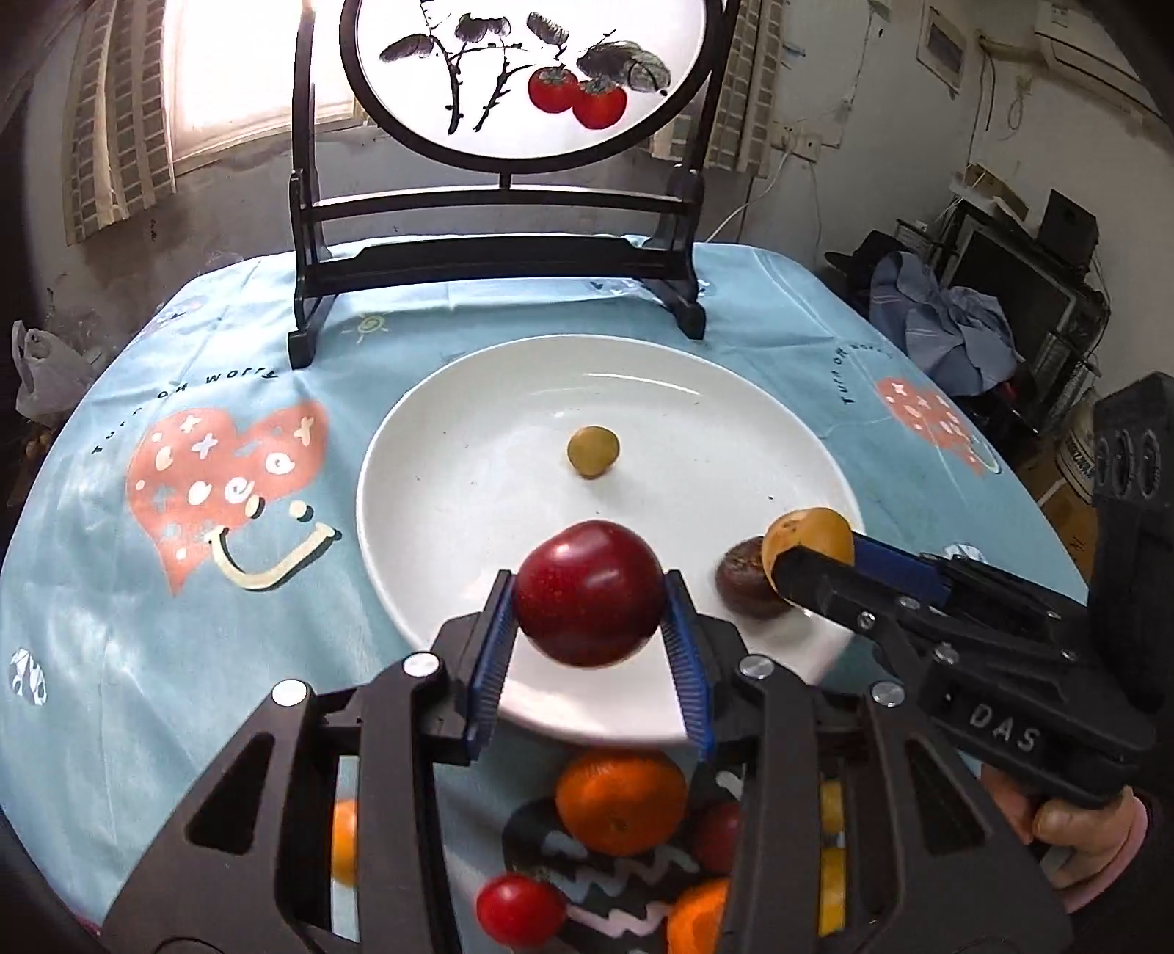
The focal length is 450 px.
(1) Would the dark red plum need a longer hook than the small green-yellow fruit near (593, 450) to pull it in to the camera?
Solution: No.
(2) Would pulling the round painted screen toward the dark brown fruit near (745, 585) mean dragging it to the left in the image?
Solution: No.
